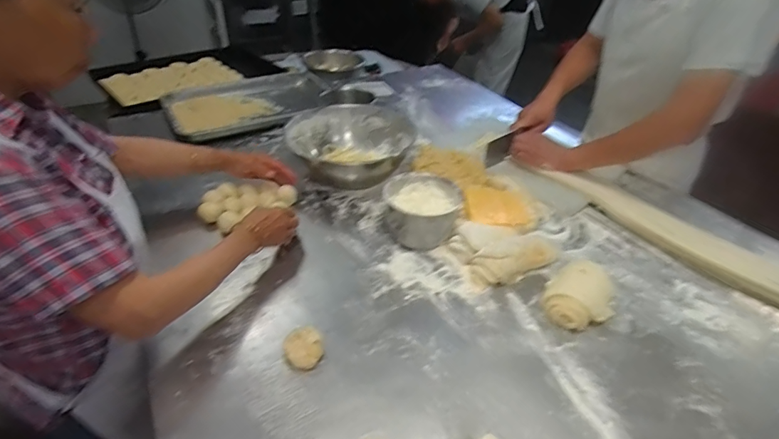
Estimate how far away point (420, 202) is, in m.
0.834
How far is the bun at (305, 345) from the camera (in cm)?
64.9
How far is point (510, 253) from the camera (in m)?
0.793
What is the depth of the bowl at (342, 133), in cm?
109.5
